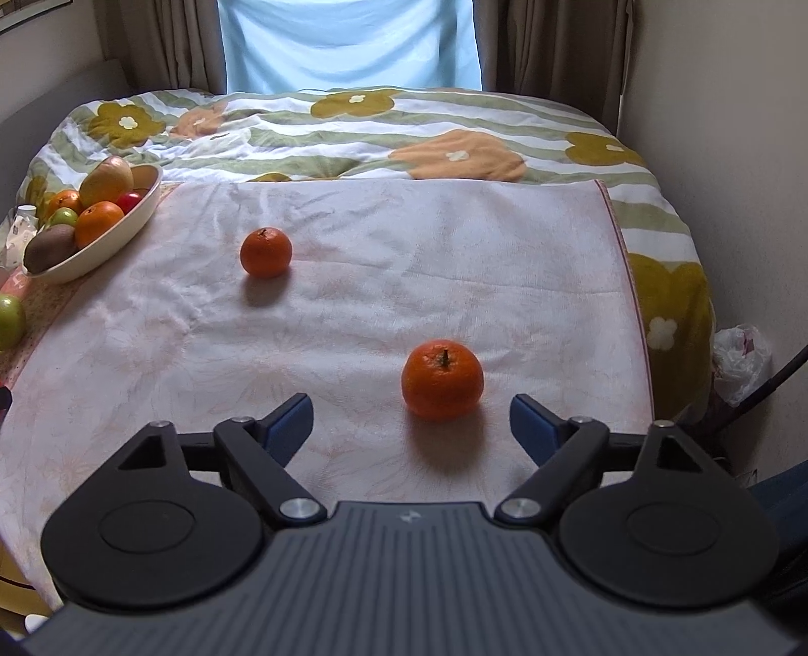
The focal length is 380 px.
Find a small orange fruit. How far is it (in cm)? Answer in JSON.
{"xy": [442, 377], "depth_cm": 16.3}
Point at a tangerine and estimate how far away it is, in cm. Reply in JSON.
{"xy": [99, 217], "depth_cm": 25.1}
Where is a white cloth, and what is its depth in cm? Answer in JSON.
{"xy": [517, 272], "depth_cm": 24.1}
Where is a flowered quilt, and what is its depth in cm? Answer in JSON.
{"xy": [360, 133], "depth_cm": 85.6}
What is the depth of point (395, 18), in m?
1.151
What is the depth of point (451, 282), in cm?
23.8
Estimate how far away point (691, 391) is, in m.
0.455
